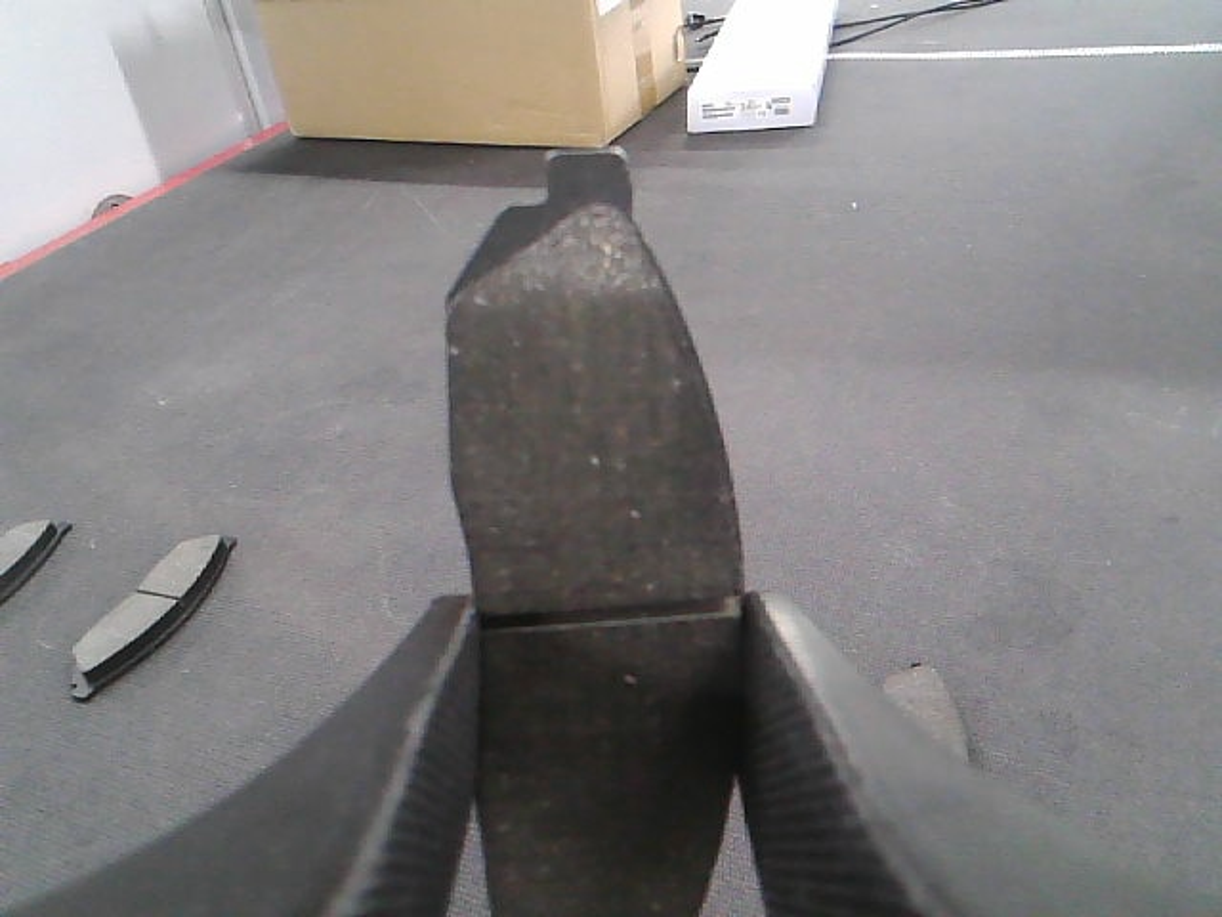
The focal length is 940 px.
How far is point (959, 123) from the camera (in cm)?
98.5
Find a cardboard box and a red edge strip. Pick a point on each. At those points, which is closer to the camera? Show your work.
Cardboard box: at (447, 71), depth ≈ 107.6 cm
Red edge strip: at (222, 157), depth ≈ 123.0 cm
Depths: 107.6 < 123.0
Closer: cardboard box
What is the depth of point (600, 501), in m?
0.118
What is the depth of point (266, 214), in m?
1.018
